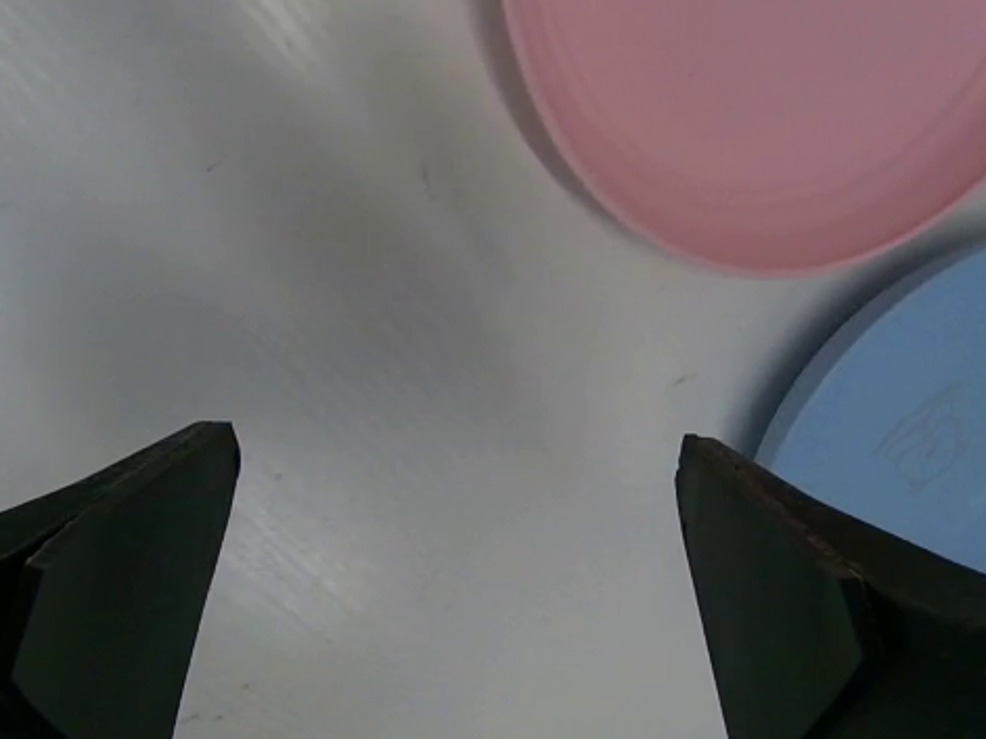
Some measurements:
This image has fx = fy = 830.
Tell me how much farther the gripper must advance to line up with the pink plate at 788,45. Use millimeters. 142 millimeters.
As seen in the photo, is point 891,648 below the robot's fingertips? Yes.
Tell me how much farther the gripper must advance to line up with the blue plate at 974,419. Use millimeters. 114 millimeters.
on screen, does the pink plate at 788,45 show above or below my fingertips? Above.
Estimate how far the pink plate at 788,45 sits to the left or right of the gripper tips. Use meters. Right: 0.094 meters.
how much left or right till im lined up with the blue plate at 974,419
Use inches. Right: 8.2 inches.
